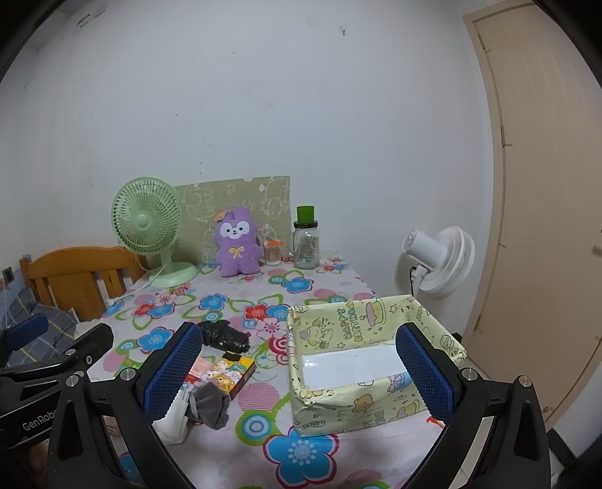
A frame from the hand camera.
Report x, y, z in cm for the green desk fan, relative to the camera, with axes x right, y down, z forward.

[-39.4, -13.0, 49.9]

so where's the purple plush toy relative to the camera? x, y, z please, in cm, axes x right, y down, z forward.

[-17.6, -1.7, 67.2]

